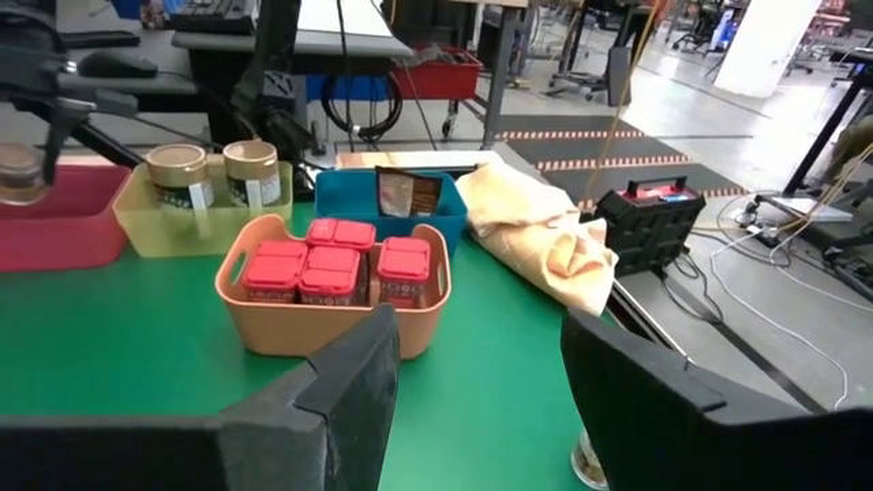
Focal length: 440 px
In the gripper's forward direction, the gap from the tips to the red-lidded box at [404, 258] measures 297 mm.
To center on the red-lidded box at [404, 258], the arm must translate left.
